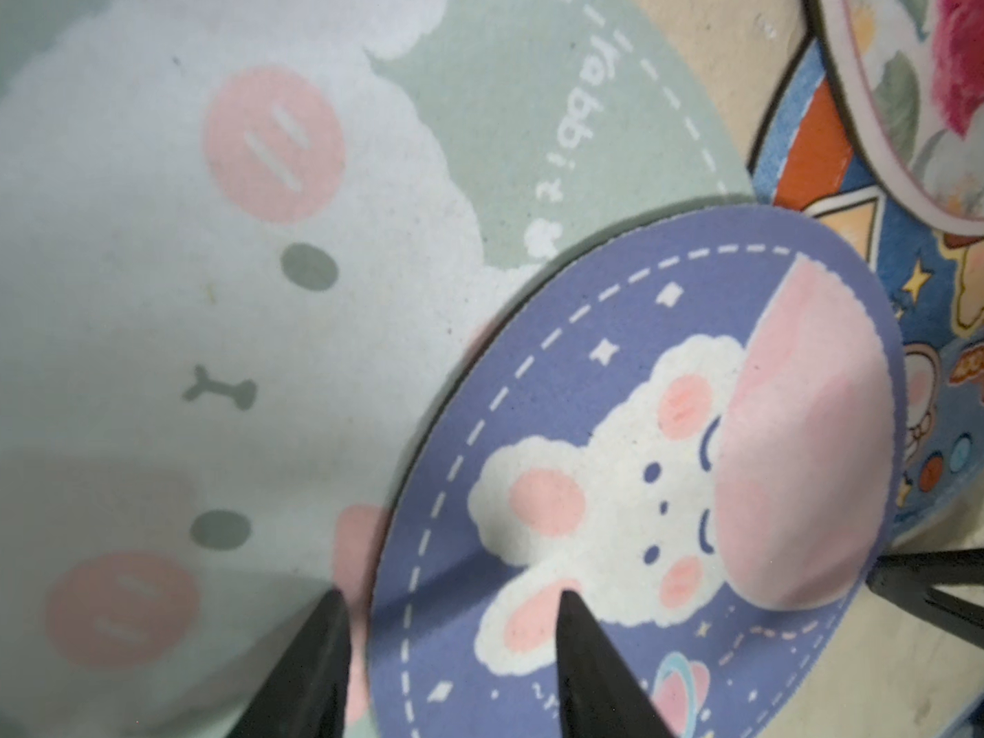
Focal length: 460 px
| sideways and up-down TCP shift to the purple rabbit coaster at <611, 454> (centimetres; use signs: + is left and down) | [-3.4, -1.8] |
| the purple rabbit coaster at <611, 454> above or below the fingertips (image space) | above |
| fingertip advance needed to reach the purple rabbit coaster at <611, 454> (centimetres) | 2.7 |
